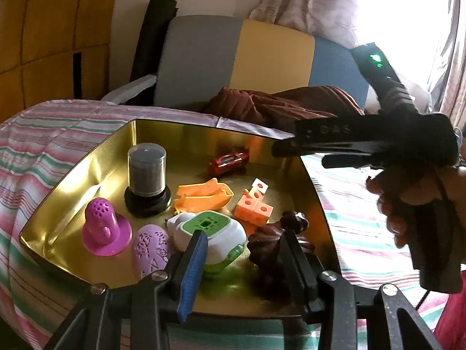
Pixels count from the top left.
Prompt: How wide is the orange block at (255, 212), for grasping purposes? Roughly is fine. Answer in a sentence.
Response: In reality, the orange block at (255, 212) is 1 inch wide.

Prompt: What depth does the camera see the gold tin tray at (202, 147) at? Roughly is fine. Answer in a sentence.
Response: Along the camera's viewing axis, the gold tin tray at (202, 147) is 14 inches out.

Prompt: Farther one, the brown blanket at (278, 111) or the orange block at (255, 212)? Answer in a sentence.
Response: Checking the brown blanket at (278, 111) against the orange block at (255, 212), the farther from the camera turns out to be the brown blanket.

